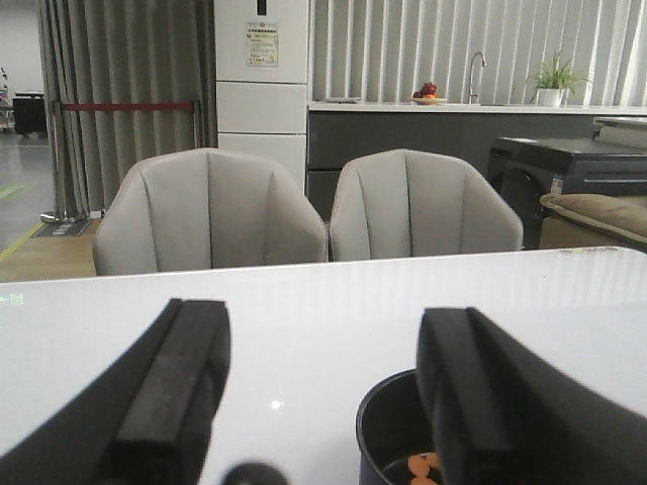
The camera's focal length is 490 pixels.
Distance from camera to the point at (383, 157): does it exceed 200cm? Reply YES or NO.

NO.

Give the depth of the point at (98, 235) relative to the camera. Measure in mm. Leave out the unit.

985

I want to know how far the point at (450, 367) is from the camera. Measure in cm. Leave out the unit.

9.4

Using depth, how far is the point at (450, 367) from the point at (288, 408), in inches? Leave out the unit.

17.8

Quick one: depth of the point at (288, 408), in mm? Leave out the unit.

511

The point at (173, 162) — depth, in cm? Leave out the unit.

112.9

